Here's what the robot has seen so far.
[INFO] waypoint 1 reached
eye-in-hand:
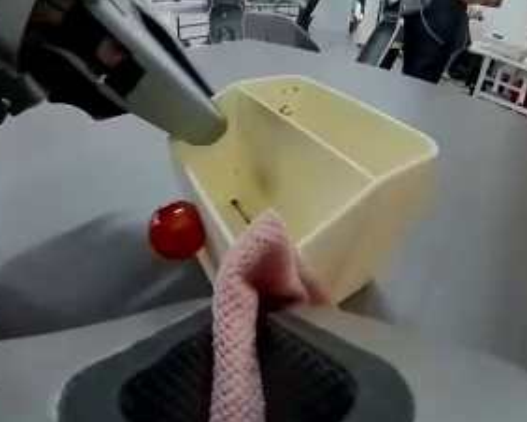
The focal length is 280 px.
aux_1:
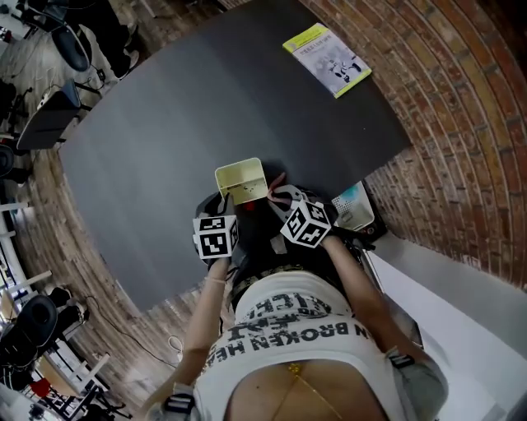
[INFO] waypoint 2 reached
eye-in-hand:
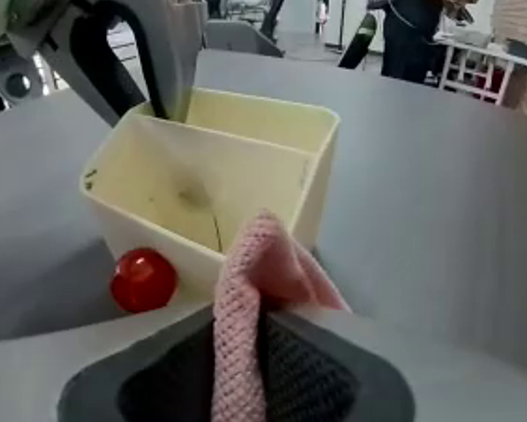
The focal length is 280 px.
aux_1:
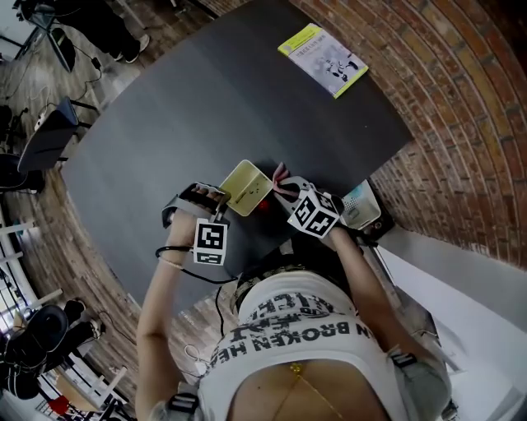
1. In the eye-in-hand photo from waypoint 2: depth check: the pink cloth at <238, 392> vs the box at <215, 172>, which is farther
The box is more distant.
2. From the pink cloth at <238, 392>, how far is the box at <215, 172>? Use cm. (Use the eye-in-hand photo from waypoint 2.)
Roughly 11.6cm.
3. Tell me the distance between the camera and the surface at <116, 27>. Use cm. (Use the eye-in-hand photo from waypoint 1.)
I'd estimate 9.3cm.
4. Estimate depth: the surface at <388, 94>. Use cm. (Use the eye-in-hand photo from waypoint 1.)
48.4cm.
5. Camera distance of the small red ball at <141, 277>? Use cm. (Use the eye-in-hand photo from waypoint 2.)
I'd estimate 13.9cm.
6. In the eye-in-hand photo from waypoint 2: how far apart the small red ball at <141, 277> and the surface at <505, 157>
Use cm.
It comes to 45.3cm.
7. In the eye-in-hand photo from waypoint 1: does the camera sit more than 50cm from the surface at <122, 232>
nope
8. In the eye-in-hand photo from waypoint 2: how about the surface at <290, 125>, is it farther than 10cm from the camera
yep
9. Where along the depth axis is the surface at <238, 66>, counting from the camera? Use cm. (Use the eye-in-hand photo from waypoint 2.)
Estimated at 64.8cm.
